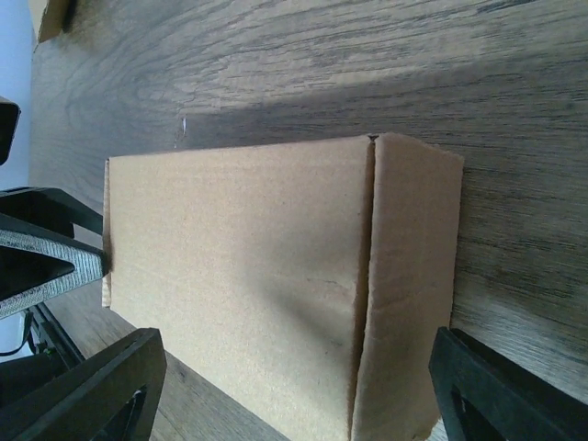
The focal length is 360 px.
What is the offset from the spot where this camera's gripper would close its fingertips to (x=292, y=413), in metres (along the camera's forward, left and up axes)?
(0.010, 0.001, -0.023)

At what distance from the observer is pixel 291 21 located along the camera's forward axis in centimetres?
17.7

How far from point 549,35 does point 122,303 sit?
21.7 cm

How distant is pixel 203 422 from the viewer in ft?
0.776

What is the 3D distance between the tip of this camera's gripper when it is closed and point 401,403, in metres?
0.035

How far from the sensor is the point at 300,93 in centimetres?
17.3

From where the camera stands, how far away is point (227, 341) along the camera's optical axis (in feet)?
0.415

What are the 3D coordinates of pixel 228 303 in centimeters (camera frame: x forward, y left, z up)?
(12.5, 2.2, -2.9)

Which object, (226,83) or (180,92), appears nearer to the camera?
(226,83)

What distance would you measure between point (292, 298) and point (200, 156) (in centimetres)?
6.7

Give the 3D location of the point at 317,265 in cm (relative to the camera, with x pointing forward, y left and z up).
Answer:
(9.6, -0.7, -1.2)

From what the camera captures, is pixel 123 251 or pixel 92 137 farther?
pixel 92 137

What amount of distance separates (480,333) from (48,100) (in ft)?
1.984

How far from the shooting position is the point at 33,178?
22.79 inches

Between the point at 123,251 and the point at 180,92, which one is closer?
the point at 123,251

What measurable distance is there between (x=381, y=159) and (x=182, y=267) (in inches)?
3.86

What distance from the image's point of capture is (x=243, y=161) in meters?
0.117

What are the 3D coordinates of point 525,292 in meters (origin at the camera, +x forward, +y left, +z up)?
(0.110, -0.072, -0.022)

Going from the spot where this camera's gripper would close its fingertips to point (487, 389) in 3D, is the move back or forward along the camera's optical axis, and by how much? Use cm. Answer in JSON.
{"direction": "back", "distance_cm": 2.5}

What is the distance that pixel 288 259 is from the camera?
4.08 inches

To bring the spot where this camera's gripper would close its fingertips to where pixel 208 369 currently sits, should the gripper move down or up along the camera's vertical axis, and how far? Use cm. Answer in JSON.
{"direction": "down", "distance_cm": 2.3}

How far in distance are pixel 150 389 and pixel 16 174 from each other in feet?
2.338

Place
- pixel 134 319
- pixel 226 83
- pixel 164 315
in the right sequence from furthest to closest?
pixel 226 83, pixel 134 319, pixel 164 315

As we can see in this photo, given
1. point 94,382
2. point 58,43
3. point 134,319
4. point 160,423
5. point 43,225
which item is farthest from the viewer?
point 58,43

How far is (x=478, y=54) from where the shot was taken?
11.8cm

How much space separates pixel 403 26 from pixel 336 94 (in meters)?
0.037

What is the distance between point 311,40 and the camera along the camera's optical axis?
16.8 centimetres
